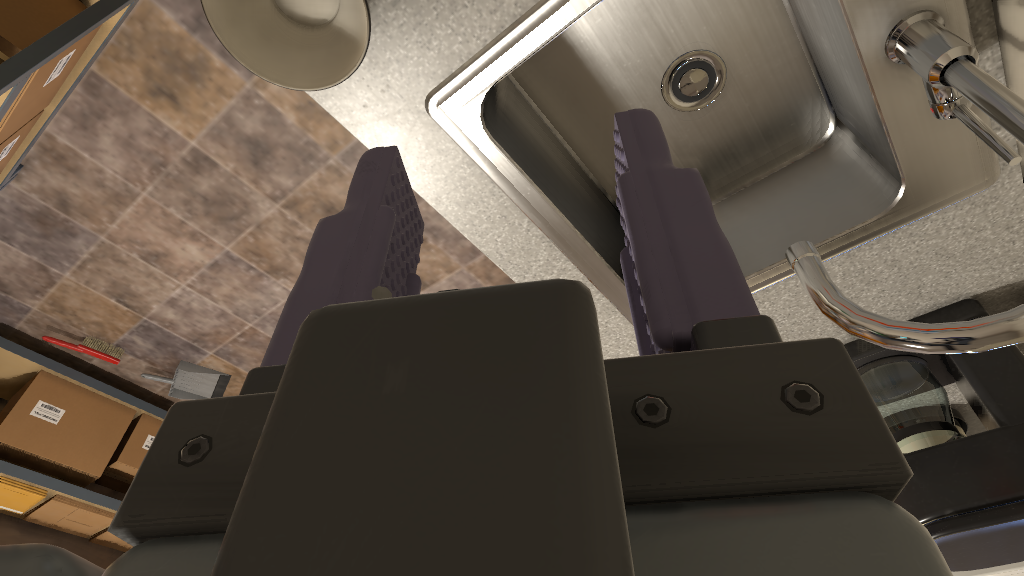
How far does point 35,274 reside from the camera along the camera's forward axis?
2.095 m

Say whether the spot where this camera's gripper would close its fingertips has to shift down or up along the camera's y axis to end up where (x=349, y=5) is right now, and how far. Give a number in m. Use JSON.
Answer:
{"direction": "up", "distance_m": 0.245}

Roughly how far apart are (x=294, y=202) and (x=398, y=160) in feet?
6.108

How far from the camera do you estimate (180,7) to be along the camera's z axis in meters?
1.423

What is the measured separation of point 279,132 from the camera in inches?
65.84

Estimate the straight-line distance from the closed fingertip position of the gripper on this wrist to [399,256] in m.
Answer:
0.041

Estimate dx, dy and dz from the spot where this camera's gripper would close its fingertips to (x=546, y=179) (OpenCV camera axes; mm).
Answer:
(47, -115, 598)

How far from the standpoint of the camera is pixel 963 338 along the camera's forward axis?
385 mm

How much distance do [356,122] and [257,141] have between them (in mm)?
1222

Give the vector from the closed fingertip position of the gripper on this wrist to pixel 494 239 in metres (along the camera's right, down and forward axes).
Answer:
(-0.024, -0.036, 0.626)

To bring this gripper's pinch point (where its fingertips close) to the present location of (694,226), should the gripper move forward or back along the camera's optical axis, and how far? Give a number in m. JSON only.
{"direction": "back", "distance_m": 0.049}

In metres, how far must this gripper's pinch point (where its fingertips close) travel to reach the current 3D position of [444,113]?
0.523

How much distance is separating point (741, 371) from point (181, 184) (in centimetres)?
208.4

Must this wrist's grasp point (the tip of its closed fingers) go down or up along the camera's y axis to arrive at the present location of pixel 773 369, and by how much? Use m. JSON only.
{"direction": "down", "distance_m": 0.042}

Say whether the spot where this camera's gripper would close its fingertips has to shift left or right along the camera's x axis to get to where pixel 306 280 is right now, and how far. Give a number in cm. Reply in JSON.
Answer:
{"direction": "left", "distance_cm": 4.2}

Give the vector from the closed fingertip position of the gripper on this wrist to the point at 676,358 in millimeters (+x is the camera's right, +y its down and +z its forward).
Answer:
(22, 41, -82)

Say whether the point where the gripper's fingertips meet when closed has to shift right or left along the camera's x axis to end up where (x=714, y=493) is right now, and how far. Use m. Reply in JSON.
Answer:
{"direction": "right", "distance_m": 0.022}

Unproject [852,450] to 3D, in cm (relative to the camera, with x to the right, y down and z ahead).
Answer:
(3.7, 1.8, 6.1)

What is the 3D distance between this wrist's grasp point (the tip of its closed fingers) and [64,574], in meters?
0.402

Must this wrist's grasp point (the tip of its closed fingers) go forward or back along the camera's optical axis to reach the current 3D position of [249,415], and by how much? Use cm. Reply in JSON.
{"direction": "back", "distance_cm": 7.7}
